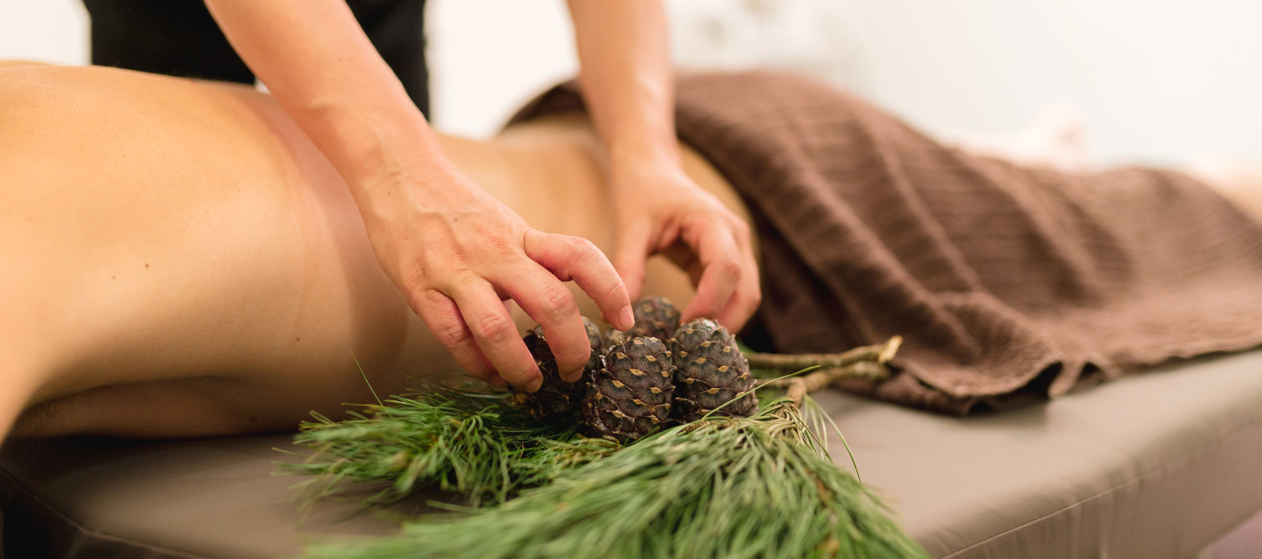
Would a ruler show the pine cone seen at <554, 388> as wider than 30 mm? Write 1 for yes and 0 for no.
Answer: 1
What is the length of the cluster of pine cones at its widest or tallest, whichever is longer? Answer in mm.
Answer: 129 mm
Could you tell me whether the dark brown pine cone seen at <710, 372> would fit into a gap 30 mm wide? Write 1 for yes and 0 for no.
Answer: 0
